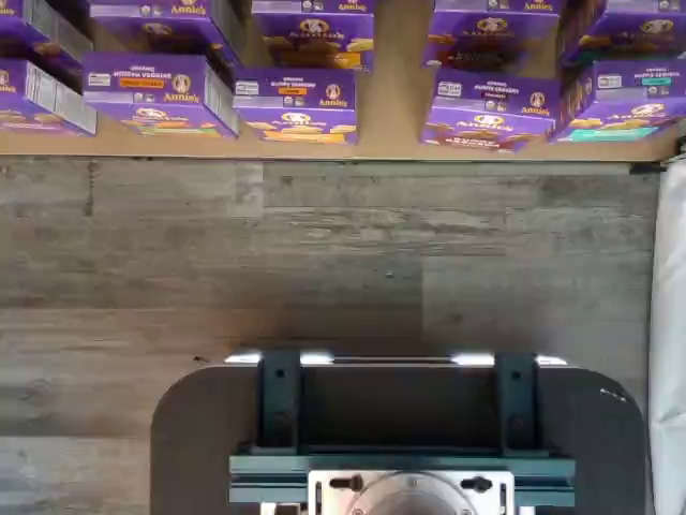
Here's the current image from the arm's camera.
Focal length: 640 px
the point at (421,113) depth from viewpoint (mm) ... 906
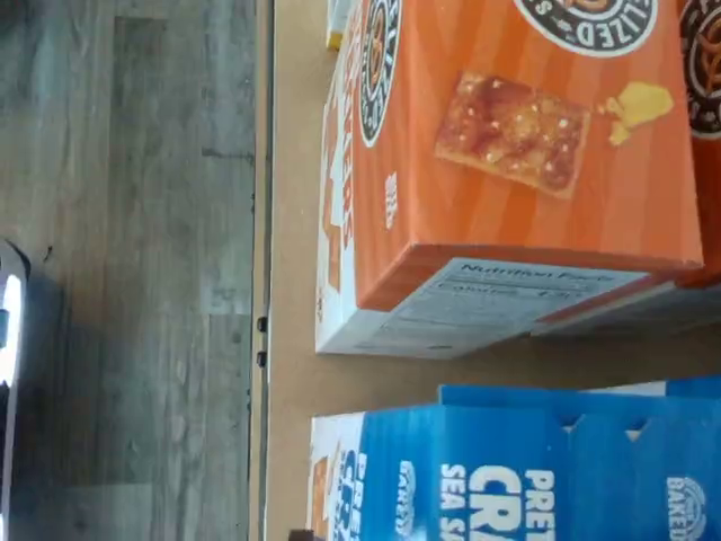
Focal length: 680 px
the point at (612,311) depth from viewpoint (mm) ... 288
